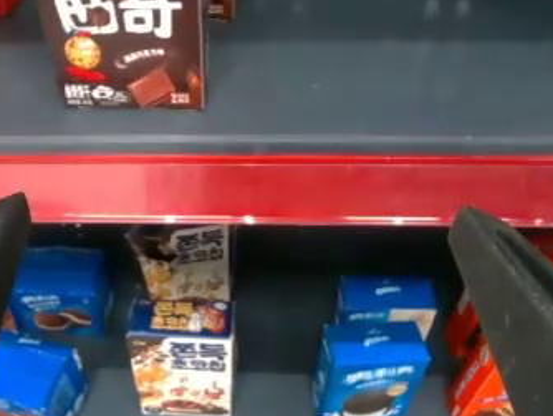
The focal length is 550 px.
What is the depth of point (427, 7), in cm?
43.4
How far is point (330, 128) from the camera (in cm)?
32.2
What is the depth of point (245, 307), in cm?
76.6
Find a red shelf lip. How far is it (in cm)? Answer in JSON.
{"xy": [552, 191], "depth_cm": 31.4}
